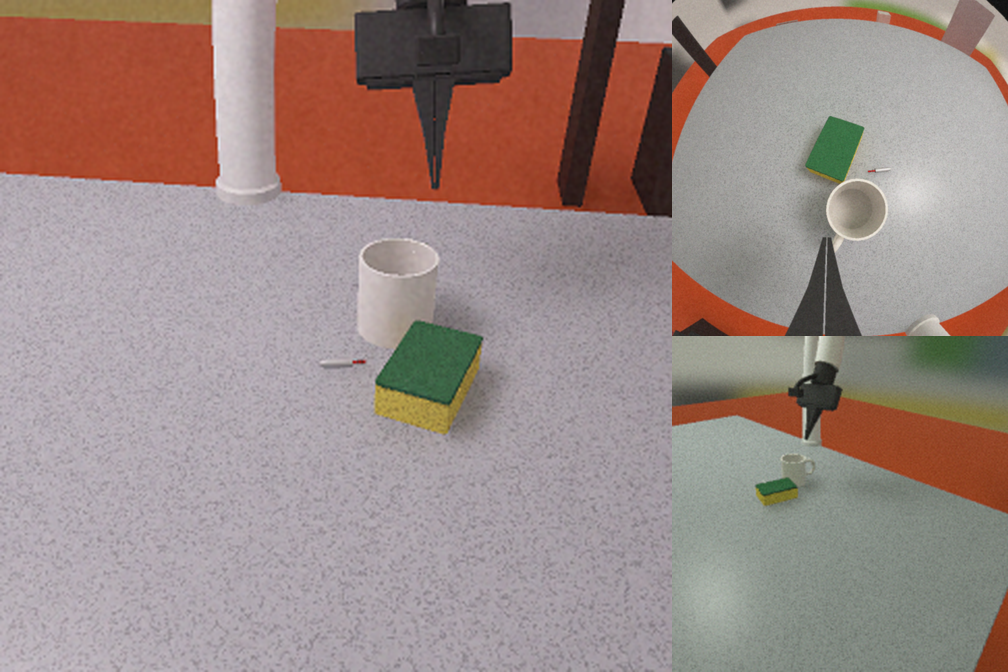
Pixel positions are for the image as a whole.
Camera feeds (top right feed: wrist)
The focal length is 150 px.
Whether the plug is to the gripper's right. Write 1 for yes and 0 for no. 1
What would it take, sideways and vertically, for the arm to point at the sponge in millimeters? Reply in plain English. Just 10 mm right and 50 mm up.
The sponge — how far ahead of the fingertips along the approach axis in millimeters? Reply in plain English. 151 mm along the approach axis.
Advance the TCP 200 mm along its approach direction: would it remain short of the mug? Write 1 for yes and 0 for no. 0
